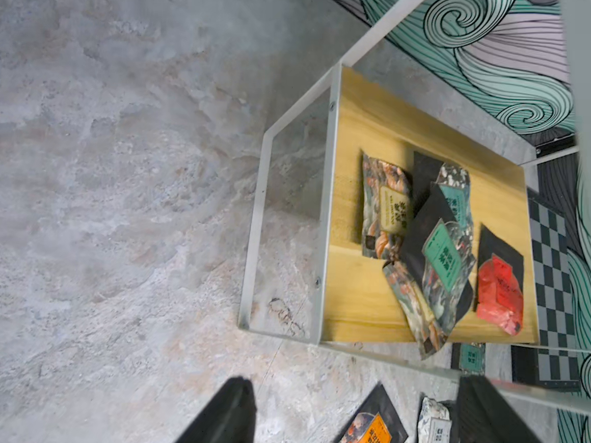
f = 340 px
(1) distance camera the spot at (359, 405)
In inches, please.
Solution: 17in.
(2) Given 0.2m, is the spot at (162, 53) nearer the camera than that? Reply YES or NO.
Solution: NO
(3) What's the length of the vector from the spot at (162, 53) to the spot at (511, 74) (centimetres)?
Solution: Estimated: 62cm.
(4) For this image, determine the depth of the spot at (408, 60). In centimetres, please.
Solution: 56cm, roughly.
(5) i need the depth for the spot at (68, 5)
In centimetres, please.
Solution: About 34cm from the camera.
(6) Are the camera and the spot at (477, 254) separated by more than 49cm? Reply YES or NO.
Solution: NO
